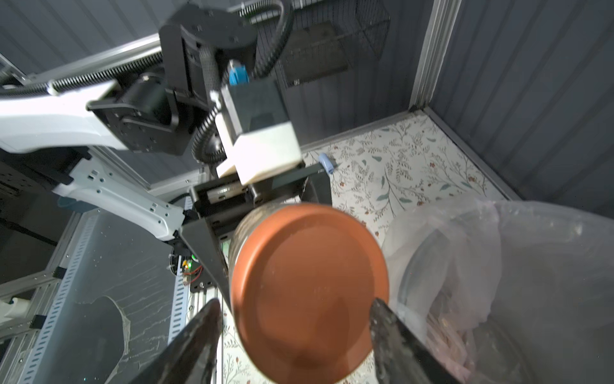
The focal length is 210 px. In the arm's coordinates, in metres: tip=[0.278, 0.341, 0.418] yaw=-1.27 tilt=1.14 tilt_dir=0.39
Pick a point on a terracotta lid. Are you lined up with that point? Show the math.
Terracotta lid: pixel (310, 275)
Where the gripper would land if lowered straight down: (299, 312)
Gap right in the image ~ 0.006 m
Gap up in the image ~ 0.013 m
Image right, in the arm's axes = (cos(yaw), sin(yaw)) = (cos(-1.27), sin(-1.27)) = (0.296, -0.955)
Image up, in the arm's axes = (-sin(yaw), cos(yaw)) = (0.955, 0.296)
Move = gap right * image right + gap up * image up = 0.006 * (0.296, -0.955) + 0.013 * (0.955, 0.296) = (0.014, -0.002) m
Goal = tip + move = (0.278, 0.341) + (0.014, -0.002) = (0.292, 0.339) m
Length of the move = sqrt(0.014**2 + (-0.002)**2) = 0.014 m
Lined up (within 0.02 m)? 0.014 < 0.02, so yes
